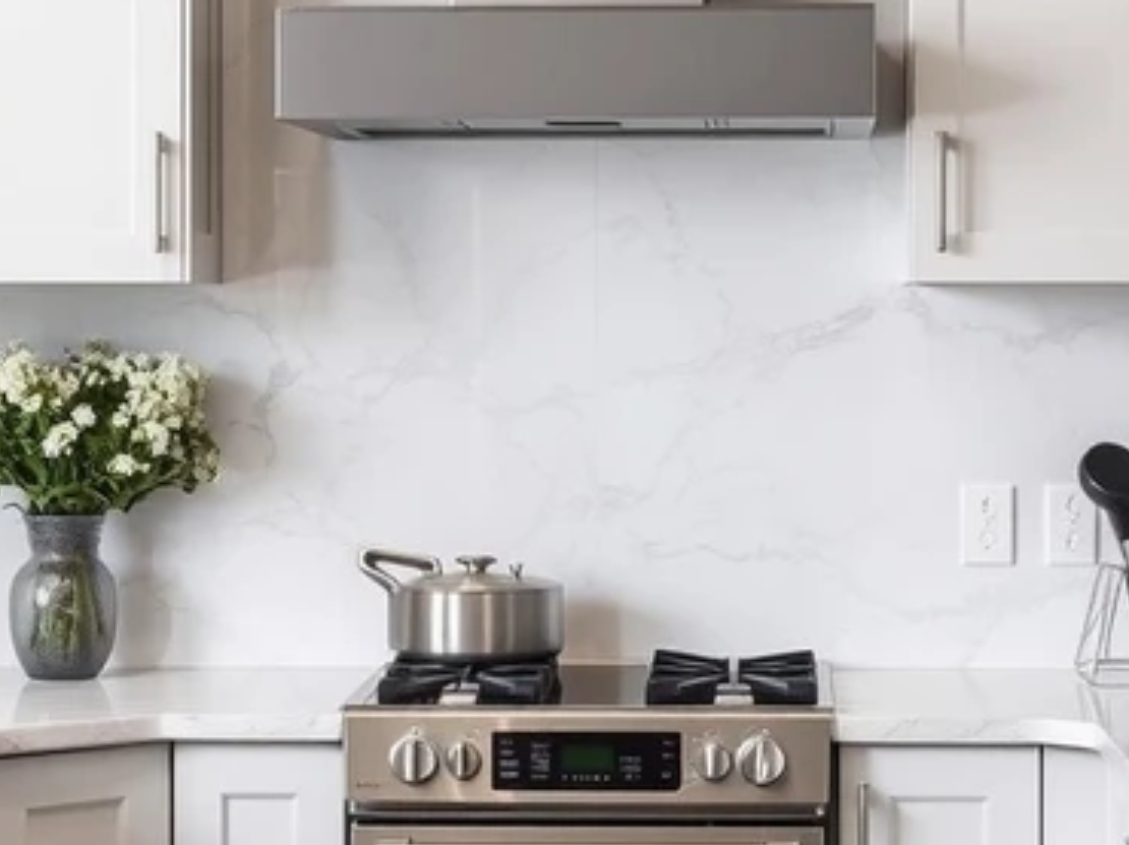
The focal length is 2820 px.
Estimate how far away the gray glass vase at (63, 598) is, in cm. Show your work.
Endpoints: (64, 516), (63, 682)
Real size ≈ 22.2 cm
Apparent size = √((64 - 63)² + (682 - 516)²) = 166 px
Distance = focal length × real size / apparent size = 2820 × 22.2 / 166 = 377.1 cm
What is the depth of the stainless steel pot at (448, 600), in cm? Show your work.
Endpoints: (364, 577), (562, 592)
Real size ≈ 25.6 cm
Apparent size = √((562 - 364)² + (592 - 577)²) = 199 px
Distance = focal length × real size / apparent size = 2820 × 25.6 / 199 = 362.8 cm
